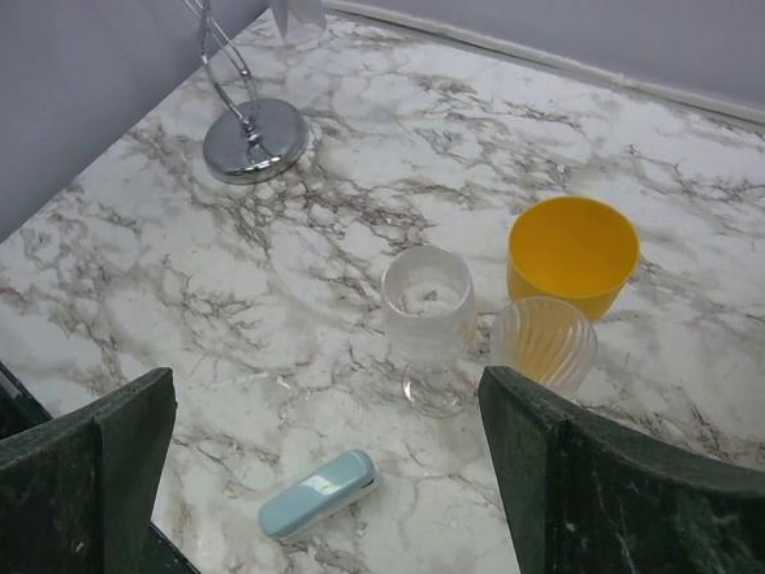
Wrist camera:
If pixel rows were numbered from the bottom of the photo upward, which of the yellow cup at <573, 251> or the ribbed tumbler at <544, 342> would sit on a higher-numbered row? The yellow cup.
In a NumPy image array indexed as img[row, col] with row 0 at the top, is the row index of the ribbed tumbler at <544, 342> smaller than that of the yellow cup at <573, 251>? No.
From which side should air be blown at the ribbed tumbler at <544, 342> to move it away from the photo's middle, left or right? Left.
Which way should the wrist camera pan, left or right, to push the yellow cup at <573, 251> out of the image soonest? Left.
